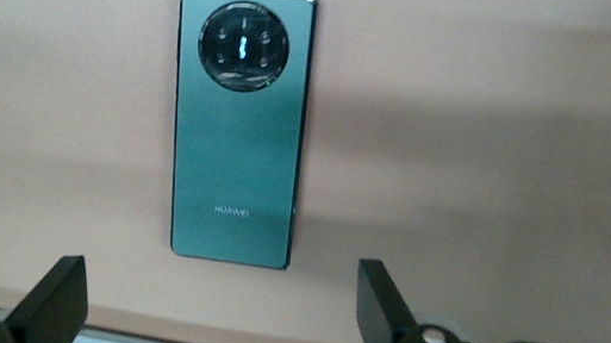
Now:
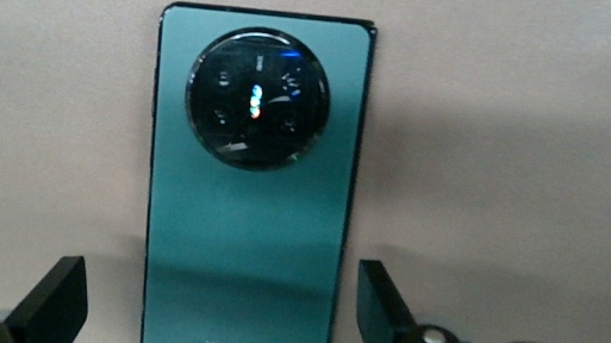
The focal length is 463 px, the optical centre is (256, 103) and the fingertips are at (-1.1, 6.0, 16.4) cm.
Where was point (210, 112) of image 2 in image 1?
[214, 55]
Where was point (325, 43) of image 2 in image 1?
[285, 11]
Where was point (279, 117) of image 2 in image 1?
[257, 57]
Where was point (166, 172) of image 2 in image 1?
[186, 97]
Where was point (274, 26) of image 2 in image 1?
[253, 0]
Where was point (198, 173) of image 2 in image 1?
[206, 96]
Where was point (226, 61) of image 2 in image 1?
[223, 22]
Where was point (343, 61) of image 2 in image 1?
[296, 23]
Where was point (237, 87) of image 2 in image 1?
[230, 38]
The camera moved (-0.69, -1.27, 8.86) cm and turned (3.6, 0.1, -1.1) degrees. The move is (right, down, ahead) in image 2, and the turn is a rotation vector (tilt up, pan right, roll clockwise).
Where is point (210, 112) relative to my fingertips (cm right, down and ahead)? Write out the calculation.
Same point in image 1: (214, 55)
Lens distortion: small
With the camera's turn undone = (214, 55) rotated by (-3.6, -0.1, 1.1) degrees = (214, 83)
Disparity in y = 83 - 112 = -29 px
Pixels from centre = 83 - 103 = -20 px
Depth = (focal length * move down - pixels from centre * move ahead) / disparity = (463 * (-1.27) - (-20) * 8.86) / (-29) = (-588.01 - (-177.2)) / (-29) = -410.81 / (-29) = 14.2 cm
Right of the camera = (x - centre x) * depth / focal length = (210 - 256) * 14.2 / 463 = -1.4 cm
Down from the camera = (y - centre y) * depth / focal length = (112 - 103) * 14.2 / 463 = 0.3 cm
Offset = (right, down, depth) - fingertips = (-1.4, 0.3, 14.2) - (-1.1, 6.0, 16.4) = (-0.3, -5.7, -2.2) cm
Between the fingers? no
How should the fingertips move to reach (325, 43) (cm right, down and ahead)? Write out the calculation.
Same point in image 1: (285, 11)
Lens distortion: small
With the camera's turn undone = (285, 11) rotated by (-3.6, -0.1, 1.1) degrees = (285, 41)
Disparity in x = 285 - 325 = -40 px
Pixels from centre = 285 - 256 = 29 px
Depth = (focal length * move right - pixels from centre * move ahead) / disparity = (463 * (-0.69) - 29 * 8.86) / (-40) = (-319.47 - 256.94) / (-40) = -576.41 / (-40) = 14.4 cm
Right of the camera = (x - centre x) * depth / focal length = (325 - 256) * 14.4 / 463 = 2.1 cm
Down from the camera = (y - centre y) * depth / focal length = (43 - 103) * 14.4 / 463 = -1.9 cm
Offset = (right, down, depth) - fingertips = (2.1, -1.9, 14.4) - (-1.1, 6.0, 16.4) = (3.2, -7.9, -2.0) cm
Between the fingers? no
